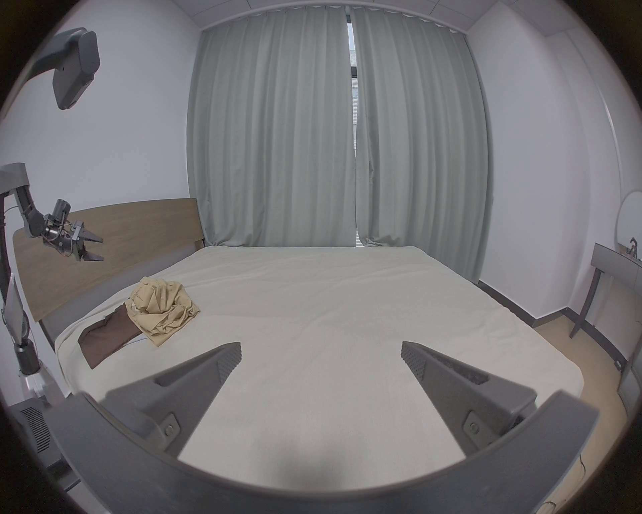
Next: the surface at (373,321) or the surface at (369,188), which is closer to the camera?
The surface at (373,321).
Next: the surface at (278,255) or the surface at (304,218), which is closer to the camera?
The surface at (278,255).
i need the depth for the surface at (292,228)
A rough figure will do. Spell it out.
One hundred forty-six centimetres.
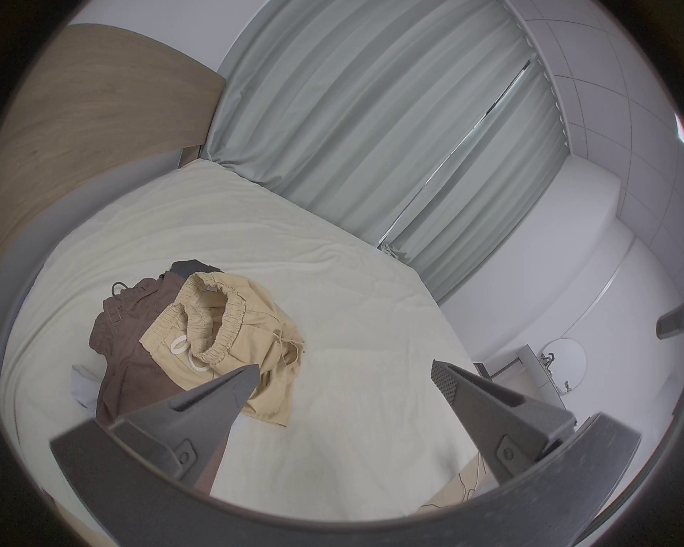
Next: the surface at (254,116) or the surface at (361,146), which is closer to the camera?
The surface at (254,116).
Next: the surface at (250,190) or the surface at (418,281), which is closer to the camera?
The surface at (250,190).
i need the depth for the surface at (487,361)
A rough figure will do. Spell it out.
One hundred seventy-nine centimetres.
